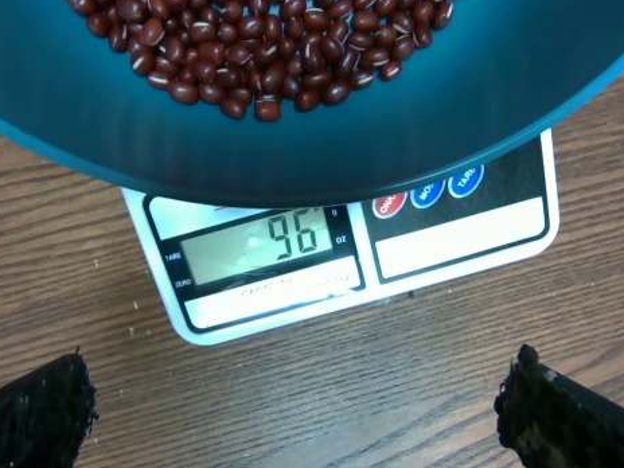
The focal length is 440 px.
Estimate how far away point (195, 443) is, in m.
0.18
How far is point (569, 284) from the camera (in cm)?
18.5
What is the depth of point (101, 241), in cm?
17.2
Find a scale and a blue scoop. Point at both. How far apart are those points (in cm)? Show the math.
Scale: pixel (258, 268), depth ≈ 16.0 cm
Blue scoop: pixel (537, 43), depth ≈ 9.4 cm
Gap in the image plane ≈ 8.7 cm
Depth gap = 16.0 - 9.4 = 6.6 cm
Total distance = sqrt(gap in the image plane^2 + depth gap^2) = sqrt(8.7^2 + 6.6^2) = 10.9 cm
